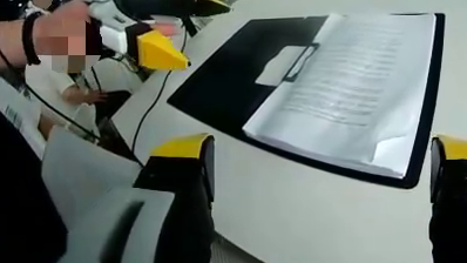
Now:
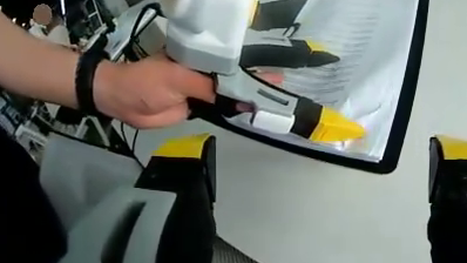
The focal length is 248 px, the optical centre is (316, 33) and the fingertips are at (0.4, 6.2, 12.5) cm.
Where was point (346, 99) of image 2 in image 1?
[375, 123]
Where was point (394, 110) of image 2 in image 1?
[415, 132]
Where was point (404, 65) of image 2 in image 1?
[423, 90]
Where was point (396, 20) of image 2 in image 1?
[416, 49]
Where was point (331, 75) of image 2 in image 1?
[355, 97]
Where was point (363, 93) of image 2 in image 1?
[391, 118]
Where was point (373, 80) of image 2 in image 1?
[400, 106]
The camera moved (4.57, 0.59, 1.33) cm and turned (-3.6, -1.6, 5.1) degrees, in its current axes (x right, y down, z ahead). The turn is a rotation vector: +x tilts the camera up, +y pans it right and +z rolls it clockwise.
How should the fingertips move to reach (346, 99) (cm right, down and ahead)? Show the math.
In image 1: (375, 123)
Lens distortion: small
With the camera's turn undone = (375, 123) rotated by (3.6, 1.6, -5.1) degrees = (388, 101)
Disparity in x = 388 - 346 = 42 px
Pixels from centre = 388 - 316 = 72 px
Depth = (focal length · move right - pixels from centre · move ahead) / disparity = (248 · 4.57 - 72 · 1.33) / 42 = (1133.36 - 95.76) / 42 = 1037.6 / 42 = 24.7 cm
Right of the camera ≈ 3.1 cm
Down from the camera ≈ 6.7 cm
Offset = (right, down, depth) - fingertips = (3.1, 6.7, 24.7) - (0.4, 6.2, 12.5) = (2.7, 0.5, 12.2) cm
Between the fingers? no
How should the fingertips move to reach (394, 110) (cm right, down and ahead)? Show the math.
In image 1: (415, 132)
Lens distortion: too large to triangulate
Depth by eye ≈ 22.2 cm
Right of the camera ≈ 7.5 cm
Down from the camera ≈ 7.4 cm
Offset = (right, down, depth) - fingertips = (7.5, 7.4, 22.2) - (0.4, 6.2, 12.5) = (7.1, 1.2, 9.7) cm
Between the fingers? no
